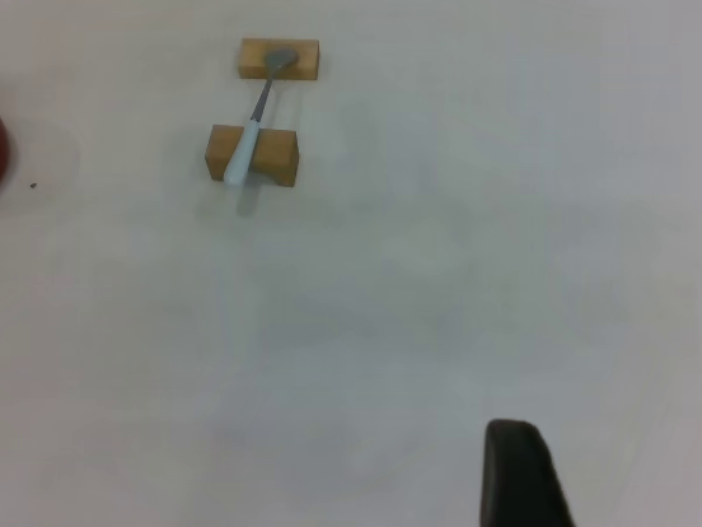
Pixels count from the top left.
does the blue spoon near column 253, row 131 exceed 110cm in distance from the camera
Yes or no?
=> No
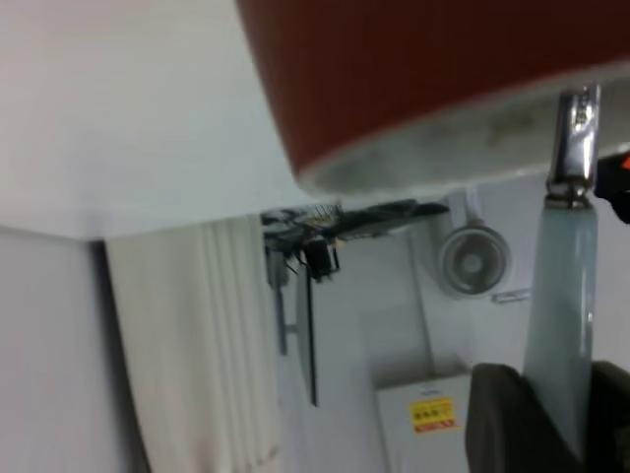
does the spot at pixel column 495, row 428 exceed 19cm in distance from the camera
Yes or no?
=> No
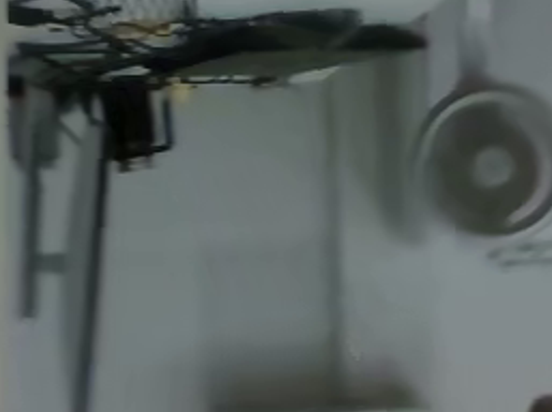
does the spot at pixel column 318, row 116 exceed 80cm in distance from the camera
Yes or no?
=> Yes
